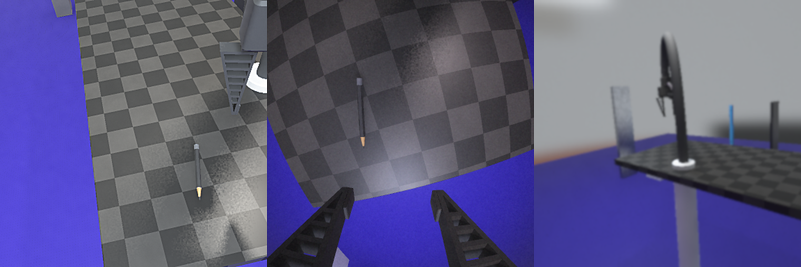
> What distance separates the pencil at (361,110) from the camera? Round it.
26 cm
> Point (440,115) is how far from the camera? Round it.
27 cm
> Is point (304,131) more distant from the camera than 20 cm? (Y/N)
Y
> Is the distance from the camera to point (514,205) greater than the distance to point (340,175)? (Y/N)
Y
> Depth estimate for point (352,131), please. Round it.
28 cm
